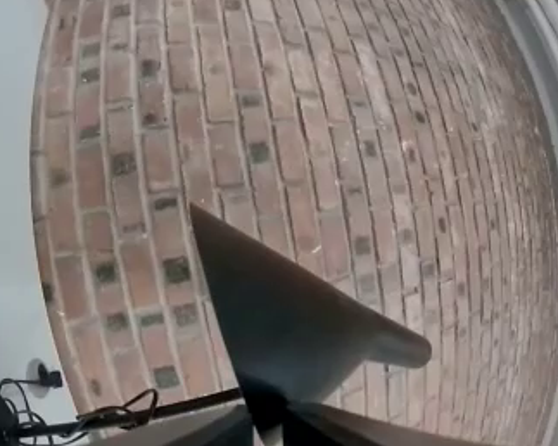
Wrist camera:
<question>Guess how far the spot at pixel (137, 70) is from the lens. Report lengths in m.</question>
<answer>0.426 m</answer>
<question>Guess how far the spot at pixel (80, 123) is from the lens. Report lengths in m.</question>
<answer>0.383 m</answer>
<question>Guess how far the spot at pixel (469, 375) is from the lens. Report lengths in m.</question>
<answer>0.576 m</answer>
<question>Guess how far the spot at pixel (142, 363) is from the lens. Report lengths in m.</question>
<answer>0.354 m</answer>
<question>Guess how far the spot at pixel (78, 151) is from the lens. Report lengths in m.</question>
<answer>0.376 m</answer>
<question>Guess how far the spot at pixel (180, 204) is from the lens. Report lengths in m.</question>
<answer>0.414 m</answer>
